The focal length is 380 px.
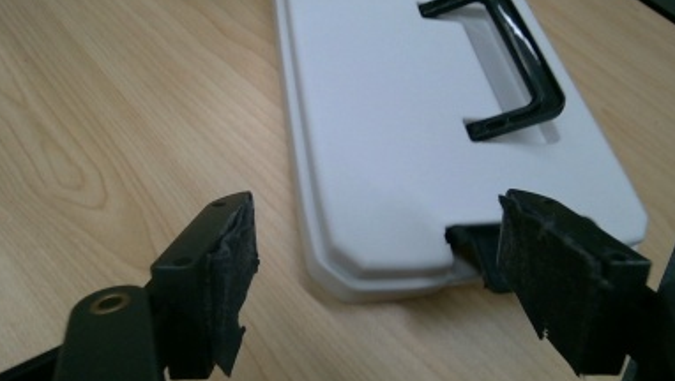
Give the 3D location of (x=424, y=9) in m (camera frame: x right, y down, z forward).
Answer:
(0.055, -0.114, 0.239)

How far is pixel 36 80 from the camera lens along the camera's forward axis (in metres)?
0.188

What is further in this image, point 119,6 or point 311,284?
point 119,6

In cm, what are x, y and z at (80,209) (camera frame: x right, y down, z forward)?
(-10.9, 0.8, 16.3)

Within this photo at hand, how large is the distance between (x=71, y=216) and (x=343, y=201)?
0.114 meters

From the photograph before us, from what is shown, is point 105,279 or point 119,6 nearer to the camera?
point 105,279

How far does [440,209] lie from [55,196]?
0.542 ft

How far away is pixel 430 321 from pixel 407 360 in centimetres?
2.1

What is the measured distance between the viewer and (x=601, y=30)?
32.9 cm

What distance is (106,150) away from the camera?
0.585 ft

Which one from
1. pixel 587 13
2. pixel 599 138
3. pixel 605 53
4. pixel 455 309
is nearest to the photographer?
pixel 455 309

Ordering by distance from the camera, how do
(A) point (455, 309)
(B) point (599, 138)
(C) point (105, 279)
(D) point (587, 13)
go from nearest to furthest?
1. (C) point (105, 279)
2. (A) point (455, 309)
3. (B) point (599, 138)
4. (D) point (587, 13)

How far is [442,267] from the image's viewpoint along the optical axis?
0.521ft

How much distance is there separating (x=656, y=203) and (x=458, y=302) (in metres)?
0.165

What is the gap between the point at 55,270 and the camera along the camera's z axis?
0.150 m

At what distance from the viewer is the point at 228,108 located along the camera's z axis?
205 mm

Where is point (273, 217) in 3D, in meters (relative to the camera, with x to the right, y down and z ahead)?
(-0.030, 0.013, 0.181)

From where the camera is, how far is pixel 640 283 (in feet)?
0.207

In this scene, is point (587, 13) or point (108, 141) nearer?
point (108, 141)

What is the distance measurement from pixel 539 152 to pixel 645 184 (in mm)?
110

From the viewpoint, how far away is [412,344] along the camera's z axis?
167 millimetres

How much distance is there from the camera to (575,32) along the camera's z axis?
0.317 meters

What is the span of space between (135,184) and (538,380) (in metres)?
0.203
